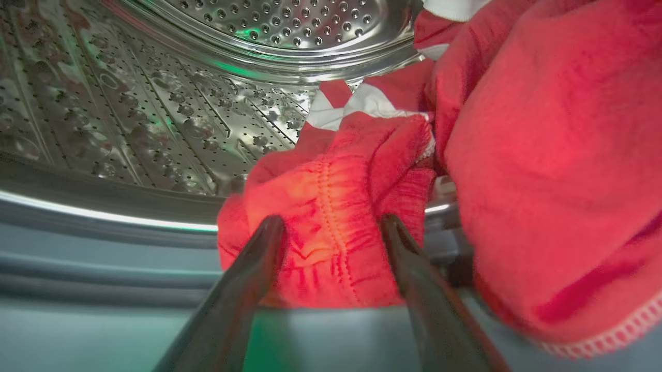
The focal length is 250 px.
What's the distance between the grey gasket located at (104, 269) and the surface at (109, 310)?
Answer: 1.6 centimeters
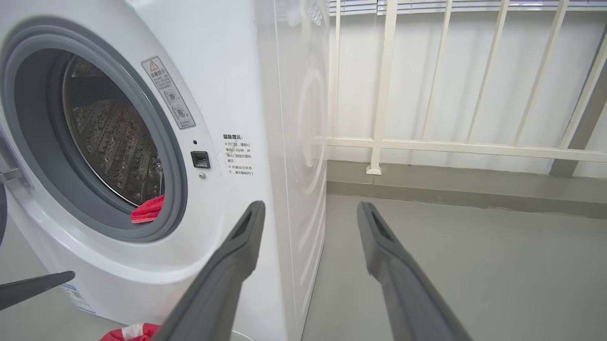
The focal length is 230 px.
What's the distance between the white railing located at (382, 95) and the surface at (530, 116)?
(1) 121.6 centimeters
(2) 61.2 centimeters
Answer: (2) 61.2 centimeters
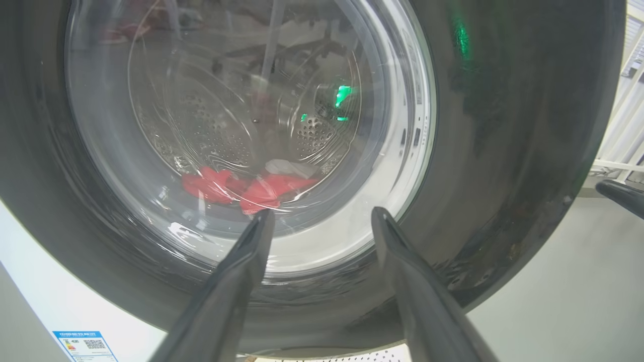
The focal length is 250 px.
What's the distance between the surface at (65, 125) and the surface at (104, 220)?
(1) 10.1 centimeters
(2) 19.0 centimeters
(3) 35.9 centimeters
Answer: (1) 10.1 centimeters
